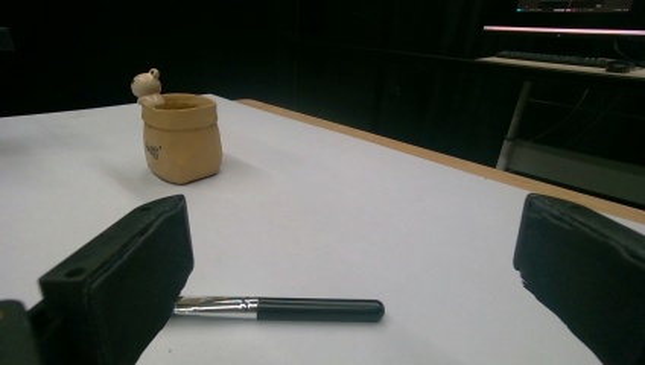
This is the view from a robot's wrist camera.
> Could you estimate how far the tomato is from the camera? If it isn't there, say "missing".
missing
> Tell me the distance between the camera and the spot at (448, 307).
about 21.4 cm
> please estimate depth for the brush near (282, 309)
If it isn't there, say "missing".
about 19.0 cm
